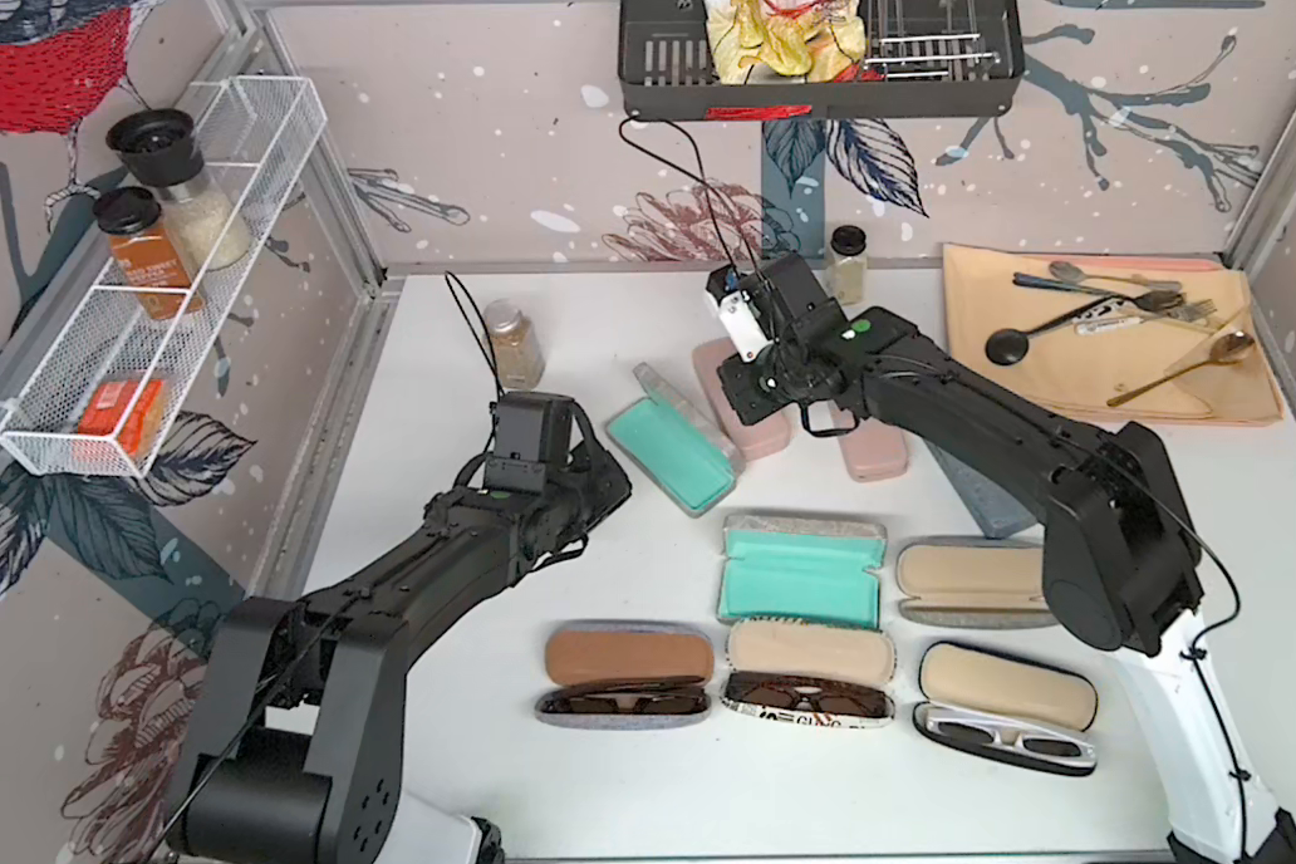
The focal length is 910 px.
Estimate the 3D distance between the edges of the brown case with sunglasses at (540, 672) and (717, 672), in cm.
17.1
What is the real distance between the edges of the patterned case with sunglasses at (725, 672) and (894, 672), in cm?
16.2
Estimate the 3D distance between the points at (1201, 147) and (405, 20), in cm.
98.8
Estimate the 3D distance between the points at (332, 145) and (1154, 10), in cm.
98.5
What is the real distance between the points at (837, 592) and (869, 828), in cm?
21.2
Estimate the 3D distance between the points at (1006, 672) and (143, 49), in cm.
98.8
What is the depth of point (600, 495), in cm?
84.6
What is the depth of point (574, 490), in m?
0.810
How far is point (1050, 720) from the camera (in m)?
0.833
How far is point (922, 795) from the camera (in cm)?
81.4
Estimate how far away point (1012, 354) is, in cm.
113.2
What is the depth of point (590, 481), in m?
0.845
